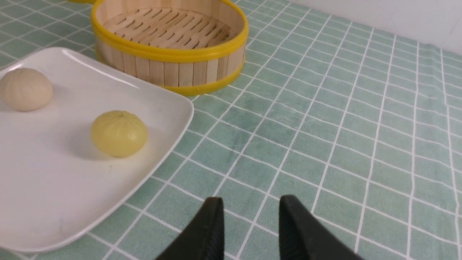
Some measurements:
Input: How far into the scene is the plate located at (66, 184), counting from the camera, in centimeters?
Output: 31.5 centimeters.
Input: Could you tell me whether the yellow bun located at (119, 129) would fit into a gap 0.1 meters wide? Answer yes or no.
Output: Yes.
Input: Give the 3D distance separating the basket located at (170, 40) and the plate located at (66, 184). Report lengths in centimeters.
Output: 27.1 centimeters.
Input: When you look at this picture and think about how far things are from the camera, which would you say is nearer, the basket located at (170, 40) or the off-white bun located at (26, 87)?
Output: The off-white bun.
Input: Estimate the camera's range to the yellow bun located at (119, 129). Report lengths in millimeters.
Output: 325 millimeters.
